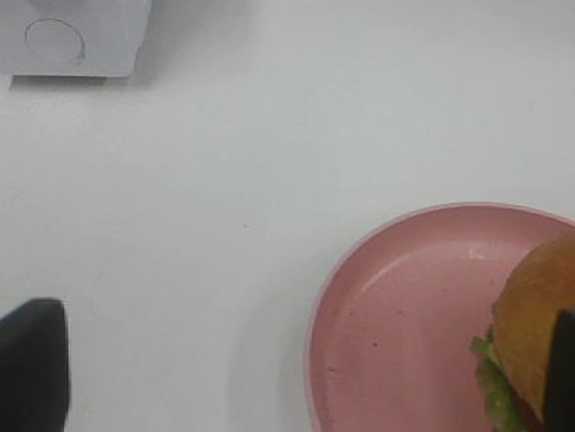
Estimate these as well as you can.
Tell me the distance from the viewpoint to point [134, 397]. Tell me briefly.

Looking through the camera, point [134, 397] is about 372 millimeters away.

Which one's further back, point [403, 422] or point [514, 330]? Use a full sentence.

Between point [403, 422] and point [514, 330], the more distant from the lens is point [403, 422].

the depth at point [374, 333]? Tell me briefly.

The image puts point [374, 333] at a depth of 383 millimeters.

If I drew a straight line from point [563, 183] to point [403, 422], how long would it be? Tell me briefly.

As the crow flies, point [563, 183] to point [403, 422] is 200 millimeters.

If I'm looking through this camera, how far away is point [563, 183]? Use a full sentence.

Seen from the camera, point [563, 183] lies at a depth of 469 millimeters.

